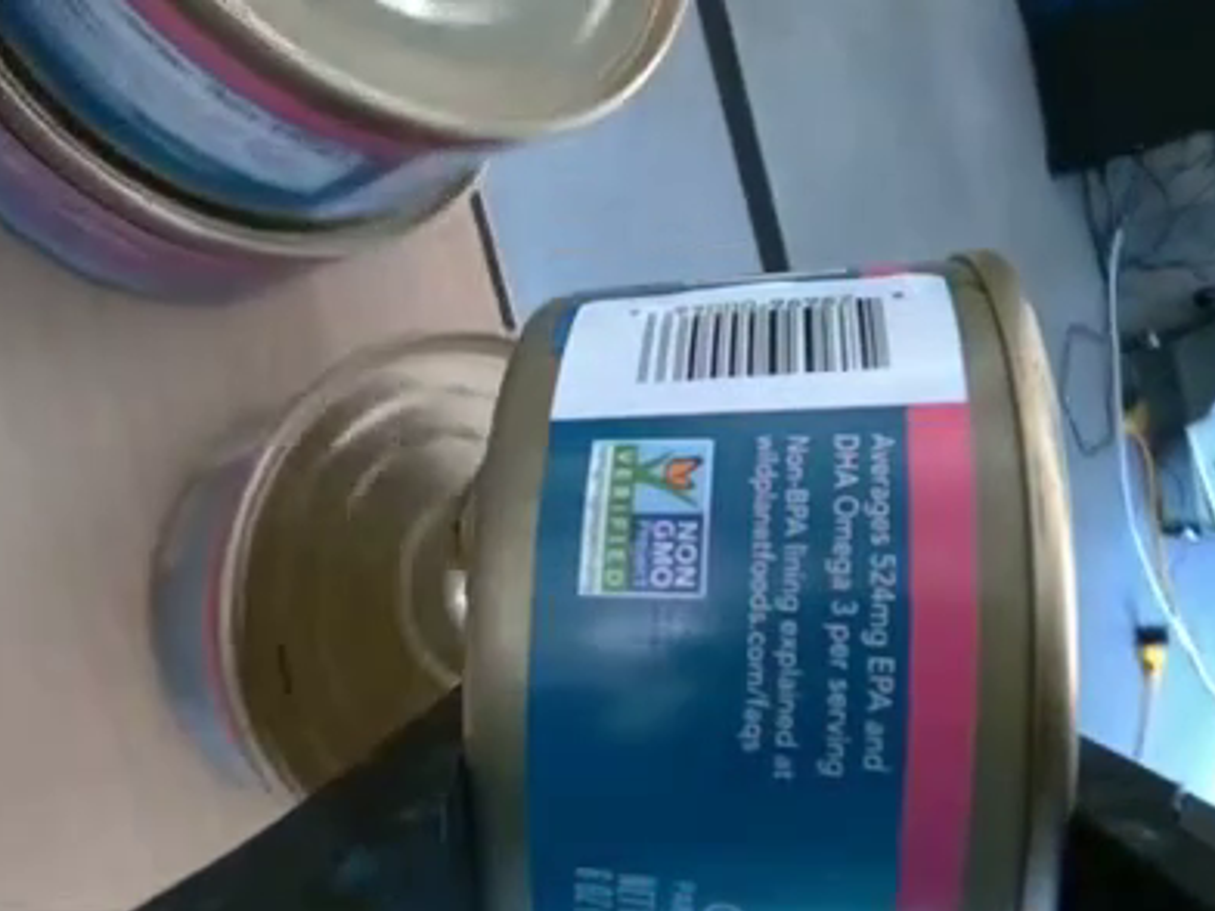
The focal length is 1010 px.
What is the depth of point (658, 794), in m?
0.08
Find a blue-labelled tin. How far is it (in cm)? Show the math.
Location: (770, 670)
Opposite edges: (469, 680), (1073, 680)
Size in the image = 1073 - 469 = 604 px
Real size ≈ 4.6 cm
Depth = focal length · real size / size in the image = 1010 · 4.6 / 604 = 7.7 cm
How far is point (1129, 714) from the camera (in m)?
2.41
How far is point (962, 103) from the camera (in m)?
1.94
